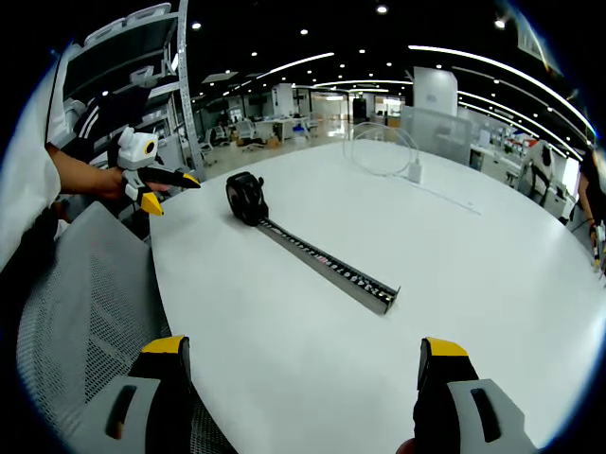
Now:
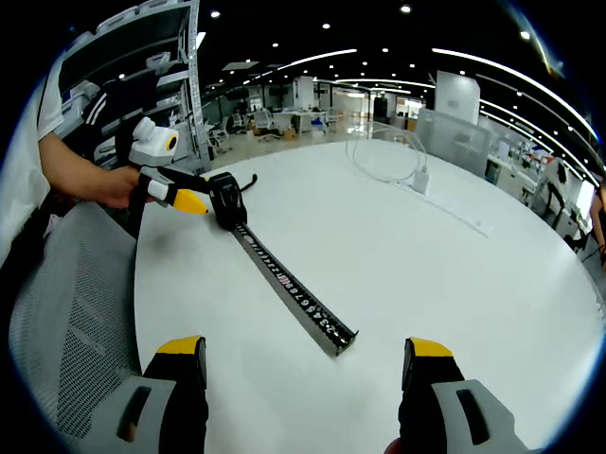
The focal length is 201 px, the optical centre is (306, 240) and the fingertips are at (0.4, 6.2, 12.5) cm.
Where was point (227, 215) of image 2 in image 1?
[250, 211]
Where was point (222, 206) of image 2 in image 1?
[246, 203]
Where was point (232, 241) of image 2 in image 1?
[258, 235]
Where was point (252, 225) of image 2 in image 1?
[274, 219]
